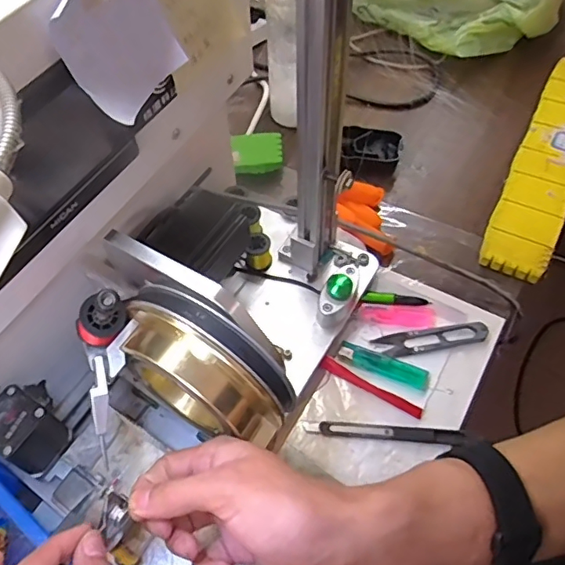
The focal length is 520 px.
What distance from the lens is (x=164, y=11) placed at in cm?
29.6

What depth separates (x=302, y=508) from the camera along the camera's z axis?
25.5 centimetres

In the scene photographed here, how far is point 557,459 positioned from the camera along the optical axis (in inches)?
12.48

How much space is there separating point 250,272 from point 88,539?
297mm

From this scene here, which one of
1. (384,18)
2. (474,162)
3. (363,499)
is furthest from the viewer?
(384,18)

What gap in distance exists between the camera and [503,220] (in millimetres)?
563

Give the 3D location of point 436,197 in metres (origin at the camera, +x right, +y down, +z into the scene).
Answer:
(0.165, -0.096, 0.596)

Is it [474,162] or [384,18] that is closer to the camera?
[474,162]

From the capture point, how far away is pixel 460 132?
0.645 metres

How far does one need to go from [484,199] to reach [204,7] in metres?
0.385

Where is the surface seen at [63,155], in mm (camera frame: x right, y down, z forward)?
(-163, -95, 367)

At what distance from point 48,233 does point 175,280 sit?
80 mm

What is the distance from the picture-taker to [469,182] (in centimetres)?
60.7

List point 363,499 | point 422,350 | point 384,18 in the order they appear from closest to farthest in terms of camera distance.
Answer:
point 363,499 → point 422,350 → point 384,18

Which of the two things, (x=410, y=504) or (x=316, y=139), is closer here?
(x=410, y=504)

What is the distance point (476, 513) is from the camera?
288 mm

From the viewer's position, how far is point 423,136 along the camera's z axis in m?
0.637

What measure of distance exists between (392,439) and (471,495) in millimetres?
167

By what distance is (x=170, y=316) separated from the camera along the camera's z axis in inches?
11.38

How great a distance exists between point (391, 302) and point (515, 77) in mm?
382

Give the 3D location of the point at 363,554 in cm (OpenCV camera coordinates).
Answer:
(3.7, 12.8, 26.2)

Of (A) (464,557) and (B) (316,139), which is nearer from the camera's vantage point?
(A) (464,557)

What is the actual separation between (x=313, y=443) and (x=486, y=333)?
18.7 cm
